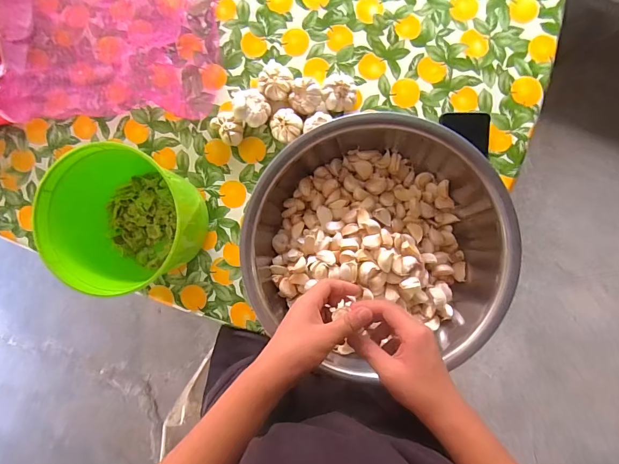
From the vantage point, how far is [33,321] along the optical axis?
144.4 centimetres

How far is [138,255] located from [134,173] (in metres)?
0.148

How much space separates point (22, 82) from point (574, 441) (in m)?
1.842

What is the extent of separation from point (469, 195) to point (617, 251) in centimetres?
103.0

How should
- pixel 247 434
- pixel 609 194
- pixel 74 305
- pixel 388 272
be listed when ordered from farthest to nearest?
pixel 74 305, pixel 609 194, pixel 388 272, pixel 247 434

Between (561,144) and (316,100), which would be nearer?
(316,100)

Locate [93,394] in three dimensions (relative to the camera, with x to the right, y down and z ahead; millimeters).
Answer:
(-826, 621, 1419)

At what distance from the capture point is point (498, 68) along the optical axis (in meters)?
0.609

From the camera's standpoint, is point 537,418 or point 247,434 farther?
point 537,418

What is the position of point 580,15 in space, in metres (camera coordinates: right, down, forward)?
(1.098, -0.880, 1.505)

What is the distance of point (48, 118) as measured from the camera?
2.260 ft

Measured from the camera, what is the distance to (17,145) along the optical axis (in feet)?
2.247

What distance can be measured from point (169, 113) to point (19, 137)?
289mm

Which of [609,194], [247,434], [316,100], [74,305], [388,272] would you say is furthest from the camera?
[74,305]

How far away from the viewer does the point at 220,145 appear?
659 millimetres

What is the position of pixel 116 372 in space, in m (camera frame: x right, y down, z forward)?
(-0.731, 0.532, 1.403)

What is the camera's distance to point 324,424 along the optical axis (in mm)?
345

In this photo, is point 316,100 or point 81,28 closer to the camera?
point 316,100

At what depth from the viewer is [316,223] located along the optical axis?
575mm

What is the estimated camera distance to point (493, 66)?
23.99 inches

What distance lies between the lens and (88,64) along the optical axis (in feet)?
2.221

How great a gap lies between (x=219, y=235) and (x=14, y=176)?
41.1 cm

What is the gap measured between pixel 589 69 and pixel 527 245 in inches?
35.43
